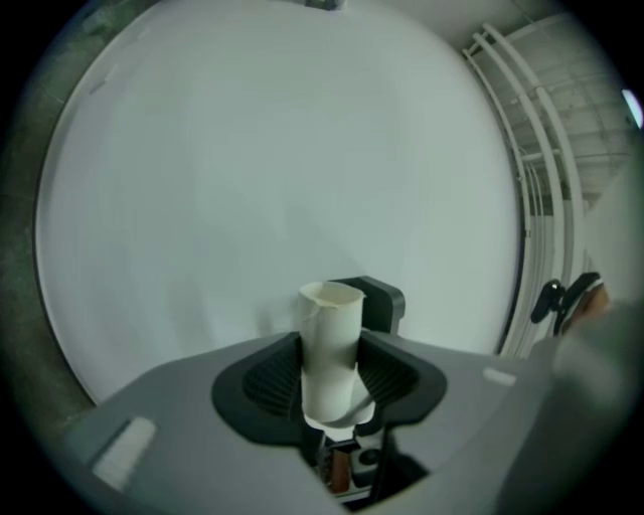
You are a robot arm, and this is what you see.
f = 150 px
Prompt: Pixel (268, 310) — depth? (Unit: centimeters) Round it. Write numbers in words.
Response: twenty-one centimetres

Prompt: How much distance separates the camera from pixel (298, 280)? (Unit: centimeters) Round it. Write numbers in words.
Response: twenty-two centimetres

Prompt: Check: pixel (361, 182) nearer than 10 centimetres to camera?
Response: no

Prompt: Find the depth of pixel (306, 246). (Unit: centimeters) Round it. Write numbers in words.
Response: twenty-two centimetres

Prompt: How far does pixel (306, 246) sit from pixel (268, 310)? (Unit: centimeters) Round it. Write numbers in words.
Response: eleven centimetres

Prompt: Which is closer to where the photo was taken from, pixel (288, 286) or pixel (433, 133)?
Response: pixel (288, 286)

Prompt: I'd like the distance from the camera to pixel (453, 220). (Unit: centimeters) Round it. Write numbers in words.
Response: twenty-eight centimetres

